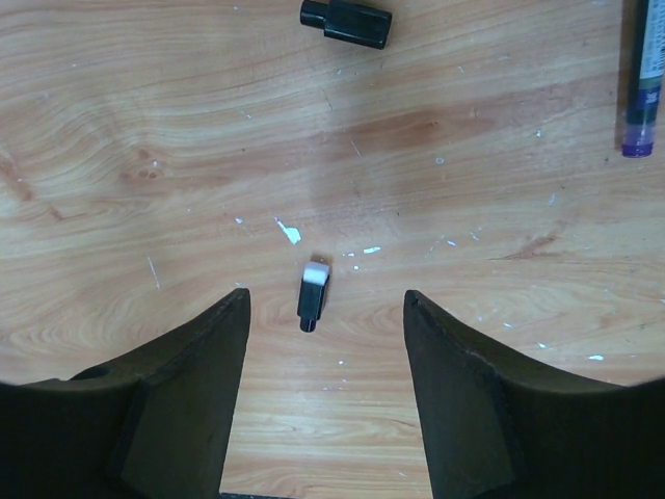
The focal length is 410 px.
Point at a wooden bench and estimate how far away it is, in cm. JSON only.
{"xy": [156, 125], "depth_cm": 19.6}
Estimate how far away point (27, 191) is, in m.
0.233
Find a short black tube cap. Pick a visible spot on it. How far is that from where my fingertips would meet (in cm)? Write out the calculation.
Where the fingertips would meet: pixel (312, 300), depth ≈ 14.9 cm
Short black tube cap: pixel (313, 294), depth ≈ 20.7 cm
Ahead = object depth - fingertip depth = 20.7 - 14.9 = 5.8 cm
Right of the fingertips ≈ -0.2 cm
Down from the fingertips ≈ 0.5 cm
Distance = √(ahead² + right² + down²) = √(5.8² + (-0.2)² + 0.5²) = 5.8 cm
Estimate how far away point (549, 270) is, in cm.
18.6
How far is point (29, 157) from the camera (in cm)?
22.1
